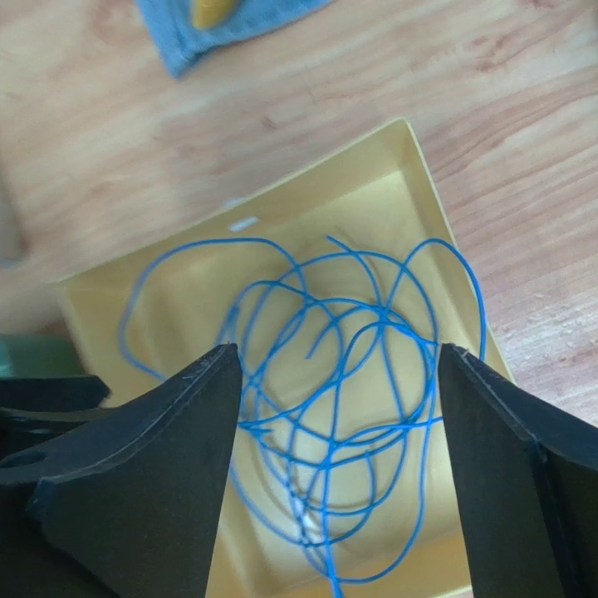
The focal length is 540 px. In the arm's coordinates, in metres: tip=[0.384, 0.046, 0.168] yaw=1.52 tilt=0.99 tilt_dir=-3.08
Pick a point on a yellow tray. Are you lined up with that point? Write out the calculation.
Yellow tray: at (359, 198)
Spot straight below the gripper: (387, 354)
Error right in the image ≈ -0.014 m
Error up in the image ≈ 0.085 m
Image right, in the arm's axes = (cos(yaw), sin(yaw)) = (cos(1.52), sin(1.52)) = (0.051, 0.999)
Image up, in the arm's axes = (-sin(yaw), cos(yaw)) = (-0.999, 0.051)
Move = error right × image right + error up × image up = -0.014 × (0.051, 0.999) + 0.085 × (-0.999, 0.051) = (-0.086, -0.010) m
New position = tip + move = (0.384, 0.046) + (-0.086, -0.010) = (0.298, 0.036) m
Length of the move = √((-0.086)² + (-0.010)²) = 0.087 m
Lined up (within 0.02 m)? 0.087 ≥ 0.02, so no
